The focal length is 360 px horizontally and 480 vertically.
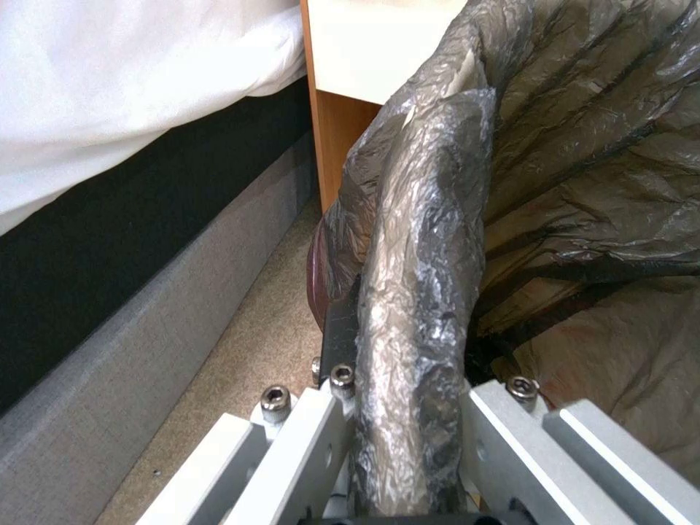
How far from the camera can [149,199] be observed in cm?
37.7

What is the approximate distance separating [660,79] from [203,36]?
1.201ft

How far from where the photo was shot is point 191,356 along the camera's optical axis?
1.544 ft

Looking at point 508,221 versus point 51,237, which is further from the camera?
point 51,237

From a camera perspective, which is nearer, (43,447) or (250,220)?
(43,447)

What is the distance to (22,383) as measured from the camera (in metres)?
0.307

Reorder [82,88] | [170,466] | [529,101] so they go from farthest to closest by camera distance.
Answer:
[170,466] → [82,88] → [529,101]

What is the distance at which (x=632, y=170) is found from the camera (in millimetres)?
179

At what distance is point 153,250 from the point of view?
394mm

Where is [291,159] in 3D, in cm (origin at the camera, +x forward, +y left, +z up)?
(58.7, 9.3, 13.3)

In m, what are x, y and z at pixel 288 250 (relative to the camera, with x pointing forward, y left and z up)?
(0.602, 0.100, 0.021)

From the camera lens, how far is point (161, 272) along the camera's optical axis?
414 millimetres

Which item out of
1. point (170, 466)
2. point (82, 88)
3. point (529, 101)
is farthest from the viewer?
point (170, 466)

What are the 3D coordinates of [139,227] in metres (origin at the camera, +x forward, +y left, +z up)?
(0.374, 0.219, 0.031)

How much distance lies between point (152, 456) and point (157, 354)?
3.70 inches

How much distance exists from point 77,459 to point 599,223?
0.475m

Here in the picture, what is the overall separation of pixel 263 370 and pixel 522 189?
37.4 cm

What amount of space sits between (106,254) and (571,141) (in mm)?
391

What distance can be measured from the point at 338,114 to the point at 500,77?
18.09 inches

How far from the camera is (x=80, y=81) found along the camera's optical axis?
0.278 meters

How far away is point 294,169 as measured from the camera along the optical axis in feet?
1.993

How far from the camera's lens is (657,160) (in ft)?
0.568
